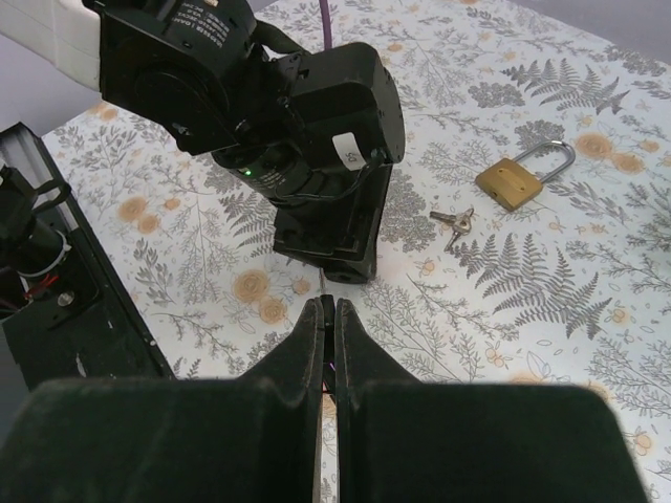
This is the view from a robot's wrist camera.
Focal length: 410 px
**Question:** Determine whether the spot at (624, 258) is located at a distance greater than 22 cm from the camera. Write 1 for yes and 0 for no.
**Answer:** 1

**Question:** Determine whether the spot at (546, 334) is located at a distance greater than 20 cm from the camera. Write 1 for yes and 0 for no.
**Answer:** 1

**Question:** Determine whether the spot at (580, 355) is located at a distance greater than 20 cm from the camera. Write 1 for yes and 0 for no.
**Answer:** 1

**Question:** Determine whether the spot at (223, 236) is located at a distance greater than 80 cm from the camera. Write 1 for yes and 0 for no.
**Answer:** 0

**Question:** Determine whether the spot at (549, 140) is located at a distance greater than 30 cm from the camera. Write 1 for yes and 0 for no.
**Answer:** 1

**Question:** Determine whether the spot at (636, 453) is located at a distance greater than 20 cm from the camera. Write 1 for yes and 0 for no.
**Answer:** 1

